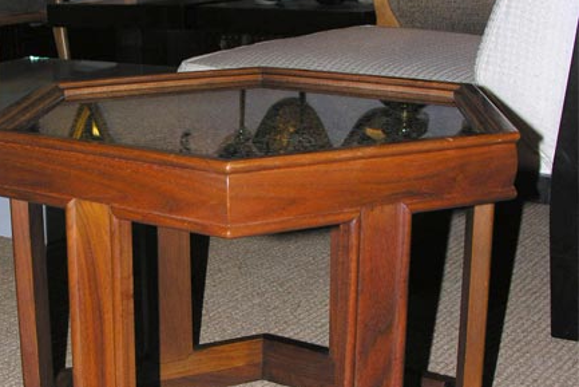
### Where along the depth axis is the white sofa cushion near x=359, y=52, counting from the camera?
2.75 m

